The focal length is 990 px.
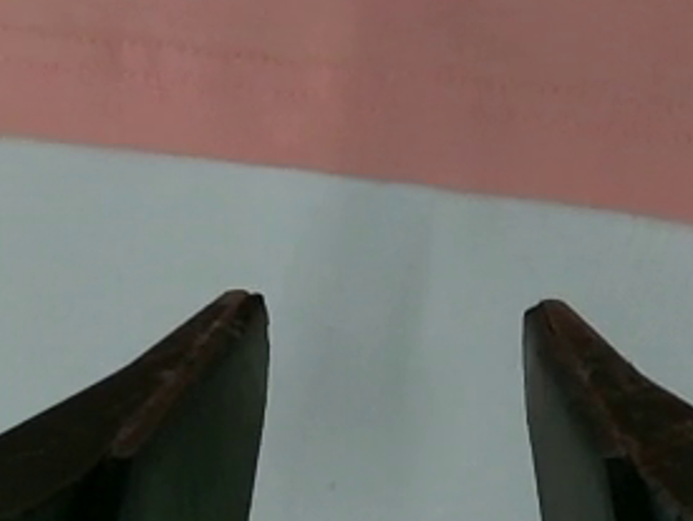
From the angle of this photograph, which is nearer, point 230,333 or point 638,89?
point 230,333

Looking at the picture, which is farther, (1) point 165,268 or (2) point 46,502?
(1) point 165,268

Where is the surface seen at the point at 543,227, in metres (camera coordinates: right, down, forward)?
(0.043, -0.007, 0.210)

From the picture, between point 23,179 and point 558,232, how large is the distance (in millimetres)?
117

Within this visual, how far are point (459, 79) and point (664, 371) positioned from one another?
0.280 ft

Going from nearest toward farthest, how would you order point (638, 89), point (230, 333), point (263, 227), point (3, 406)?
point (230, 333)
point (638, 89)
point (263, 227)
point (3, 406)

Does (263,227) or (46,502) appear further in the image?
(263,227)

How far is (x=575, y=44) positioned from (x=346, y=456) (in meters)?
0.118

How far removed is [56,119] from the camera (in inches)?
8.26

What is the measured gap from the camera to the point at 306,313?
23.0 cm

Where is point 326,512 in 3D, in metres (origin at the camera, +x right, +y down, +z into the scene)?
(-0.005, 0.065, 0.260)

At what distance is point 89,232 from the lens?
22.6cm

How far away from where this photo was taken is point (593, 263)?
213 millimetres

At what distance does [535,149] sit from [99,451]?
0.436ft

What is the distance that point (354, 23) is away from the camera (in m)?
0.192

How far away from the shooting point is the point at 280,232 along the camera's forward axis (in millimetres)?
220

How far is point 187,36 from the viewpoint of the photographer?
0.645 feet

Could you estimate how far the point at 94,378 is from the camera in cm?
24.7

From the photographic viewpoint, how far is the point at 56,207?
22.4cm

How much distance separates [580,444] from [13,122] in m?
0.156

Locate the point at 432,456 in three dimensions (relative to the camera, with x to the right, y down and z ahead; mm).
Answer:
(22, 48, 246)

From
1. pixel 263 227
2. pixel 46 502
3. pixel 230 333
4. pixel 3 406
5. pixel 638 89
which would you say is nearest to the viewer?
pixel 46 502

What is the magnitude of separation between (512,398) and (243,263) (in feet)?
0.233
